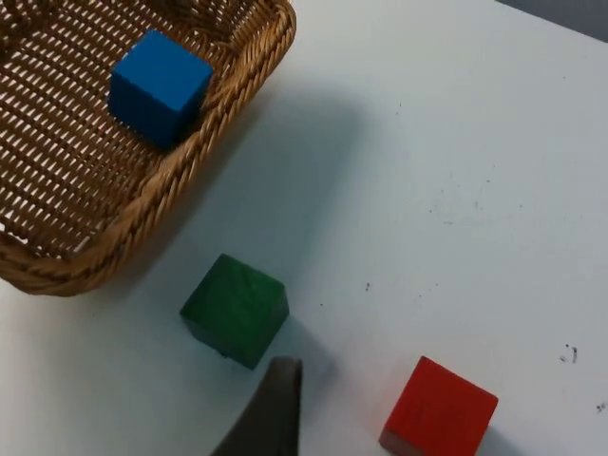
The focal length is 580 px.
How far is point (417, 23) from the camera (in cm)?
54.6
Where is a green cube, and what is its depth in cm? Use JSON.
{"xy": [235, 309], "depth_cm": 36.1}
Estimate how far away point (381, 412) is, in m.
0.379
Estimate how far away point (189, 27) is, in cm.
52.0
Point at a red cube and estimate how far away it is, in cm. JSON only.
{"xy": [440, 411], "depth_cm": 32.8}
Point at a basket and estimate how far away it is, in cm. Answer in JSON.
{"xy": [218, 104], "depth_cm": 41.0}
